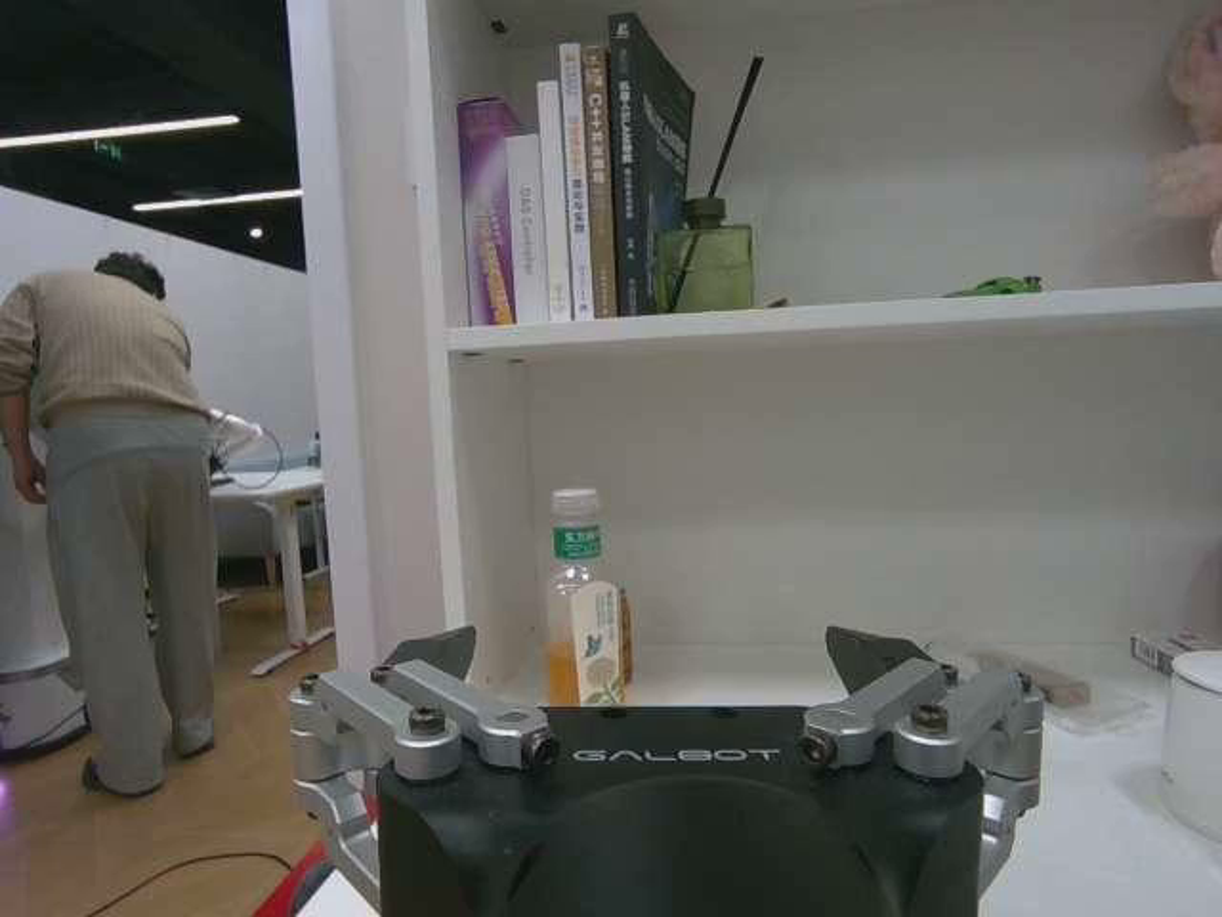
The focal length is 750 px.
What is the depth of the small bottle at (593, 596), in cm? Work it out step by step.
Actual span ≈ 6.2 cm
Opposite edges: (547, 598), (620, 595)
Span in the image = √((620 - 547)² + (598 - 595)²) = 73 px
Distance = focal length × actual span / span in the image = 750 × 6.2 / 73 = 63.7 cm
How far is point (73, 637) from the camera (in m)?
2.061
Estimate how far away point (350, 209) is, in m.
0.884
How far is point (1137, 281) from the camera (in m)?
0.754
